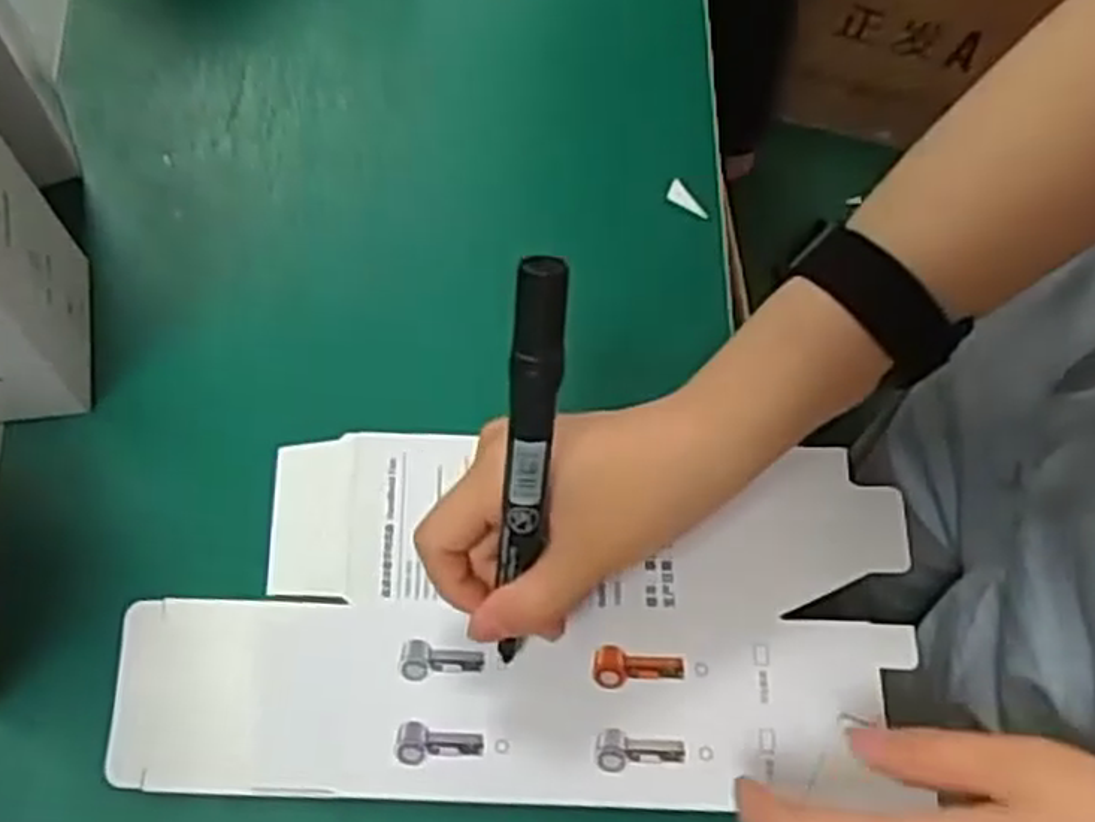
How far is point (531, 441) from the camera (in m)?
0.316
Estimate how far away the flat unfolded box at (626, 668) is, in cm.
38.5
